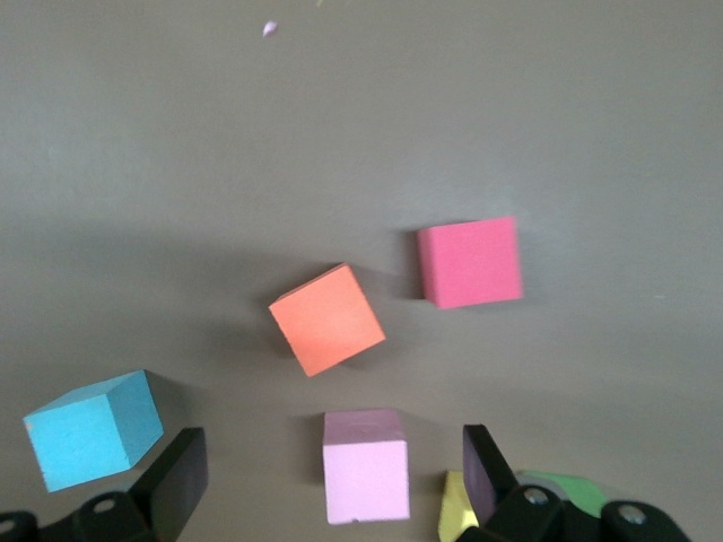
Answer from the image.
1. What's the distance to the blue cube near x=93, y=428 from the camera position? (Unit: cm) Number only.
30.6
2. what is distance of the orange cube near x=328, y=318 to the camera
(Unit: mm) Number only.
301
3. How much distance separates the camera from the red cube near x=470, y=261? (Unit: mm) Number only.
305
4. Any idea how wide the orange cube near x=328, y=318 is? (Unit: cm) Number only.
6.1
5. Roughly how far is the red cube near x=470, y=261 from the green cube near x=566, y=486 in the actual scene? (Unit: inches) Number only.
8.5
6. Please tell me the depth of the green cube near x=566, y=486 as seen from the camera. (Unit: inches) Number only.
14.2
